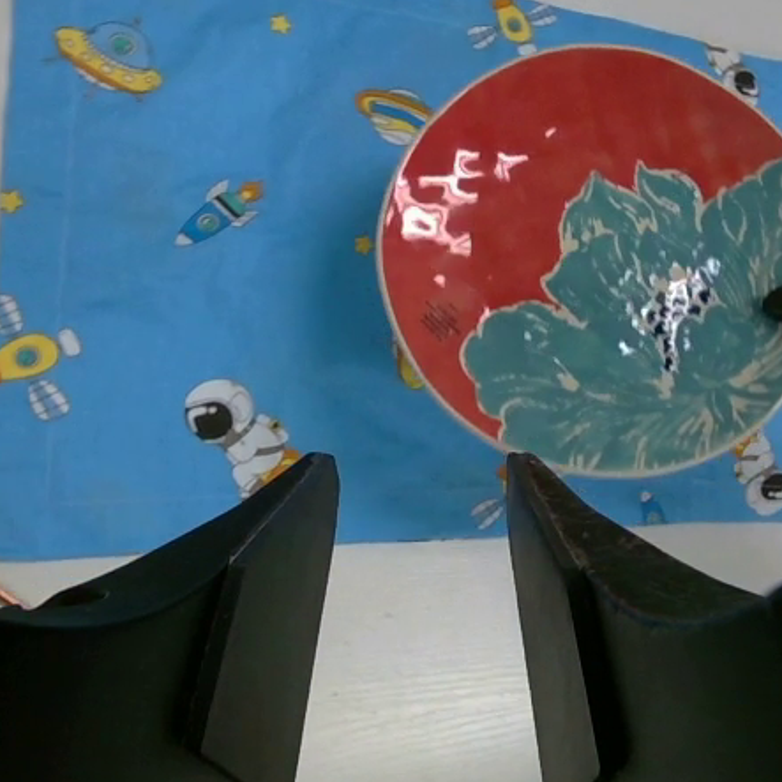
(1) Not the length, the width: how wide is the plate near <599, 212>, in millimeters?
Solution: about 190 mm
(2) Which of the cloth near <218, 113> and the plate near <599, 212> is the camera farther from?
Solution: the cloth
(3) Distance from the plate near <599, 212> to the cloth near <218, 113>, in millimeters?
Solution: about 223 mm
